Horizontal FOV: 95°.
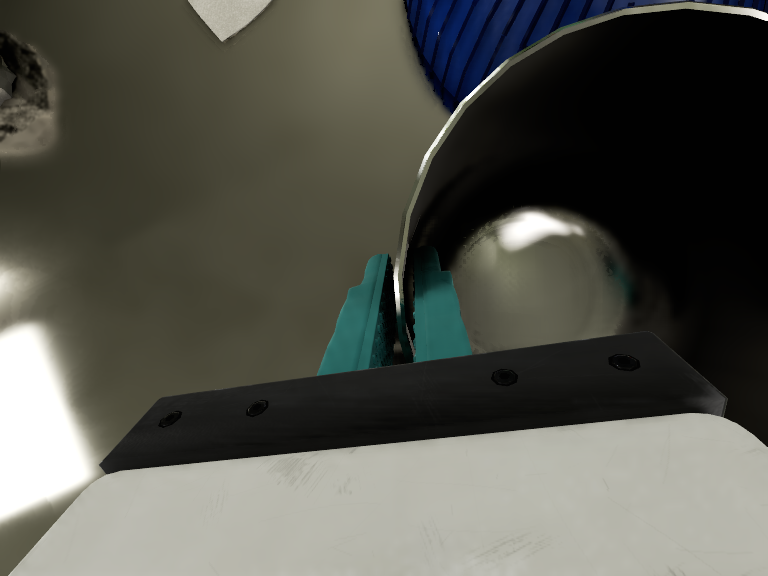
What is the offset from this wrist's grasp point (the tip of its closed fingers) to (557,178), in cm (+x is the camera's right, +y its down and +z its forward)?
(11.7, -7.2, 7.5)

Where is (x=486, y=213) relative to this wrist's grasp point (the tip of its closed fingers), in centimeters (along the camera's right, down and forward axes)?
(7.0, -5.0, 9.4)

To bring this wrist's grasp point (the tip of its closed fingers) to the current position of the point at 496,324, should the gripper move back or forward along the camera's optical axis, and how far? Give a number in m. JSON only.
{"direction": "forward", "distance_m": 0.100}

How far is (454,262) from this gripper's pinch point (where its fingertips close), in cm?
11.2

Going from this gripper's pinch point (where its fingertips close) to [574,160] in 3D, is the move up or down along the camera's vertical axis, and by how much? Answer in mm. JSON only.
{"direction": "up", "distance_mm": 79}

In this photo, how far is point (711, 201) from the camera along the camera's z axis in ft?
0.672

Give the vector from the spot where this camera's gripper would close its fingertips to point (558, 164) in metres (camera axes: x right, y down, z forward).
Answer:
(0.111, -0.078, 0.063)

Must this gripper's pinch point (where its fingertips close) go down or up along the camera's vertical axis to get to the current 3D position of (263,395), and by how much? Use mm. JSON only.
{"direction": "down", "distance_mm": 32}

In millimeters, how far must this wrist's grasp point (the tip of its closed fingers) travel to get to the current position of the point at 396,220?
169

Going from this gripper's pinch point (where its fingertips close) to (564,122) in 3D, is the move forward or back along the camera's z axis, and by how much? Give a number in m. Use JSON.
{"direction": "forward", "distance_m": 0.019}

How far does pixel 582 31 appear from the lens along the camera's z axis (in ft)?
0.424

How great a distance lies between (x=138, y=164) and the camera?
368 millimetres

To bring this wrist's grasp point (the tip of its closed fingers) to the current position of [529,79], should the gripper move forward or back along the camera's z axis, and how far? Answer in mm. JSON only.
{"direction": "back", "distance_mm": 36}

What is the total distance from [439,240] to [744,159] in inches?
6.71

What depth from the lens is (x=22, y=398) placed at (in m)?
0.367

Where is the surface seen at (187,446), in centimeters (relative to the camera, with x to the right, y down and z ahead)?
(-3.8, 3.1, 6.8)

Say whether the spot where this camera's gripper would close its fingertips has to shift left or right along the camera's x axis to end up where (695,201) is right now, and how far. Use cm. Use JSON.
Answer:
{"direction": "right", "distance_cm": 17.8}

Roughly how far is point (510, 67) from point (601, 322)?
0.221 m

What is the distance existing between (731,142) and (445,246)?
166 millimetres

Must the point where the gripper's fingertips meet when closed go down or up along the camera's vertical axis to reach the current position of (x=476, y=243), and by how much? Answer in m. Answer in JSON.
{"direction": "up", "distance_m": 0.028}
